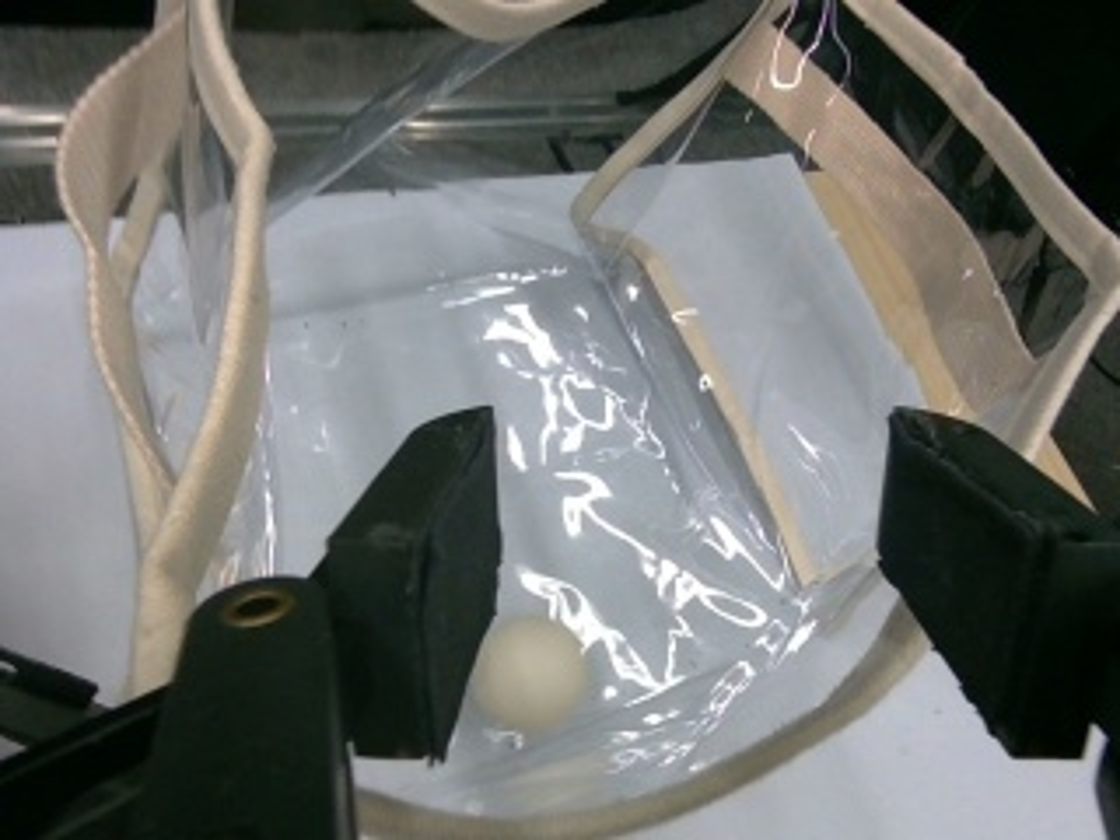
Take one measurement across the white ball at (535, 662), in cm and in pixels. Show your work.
True size: about 4.3 cm
Edge pixels: (518, 731), (546, 619)
Size in the image = sqrt((546 - 518)^2 + (731 - 619)^2) = 115 px
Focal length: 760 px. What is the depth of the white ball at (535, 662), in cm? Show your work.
Depth = focal length * true size / size in the image = 760 * 4.3 / 115 = 28.4 cm
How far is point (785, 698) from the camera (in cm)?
31.8
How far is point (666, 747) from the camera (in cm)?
29.6
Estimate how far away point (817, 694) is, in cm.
32.3
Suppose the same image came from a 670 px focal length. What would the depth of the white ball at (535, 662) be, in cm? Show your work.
Depth = focal length * true size / size in the image = 670 * 4.3 / 115 = 25.1 cm
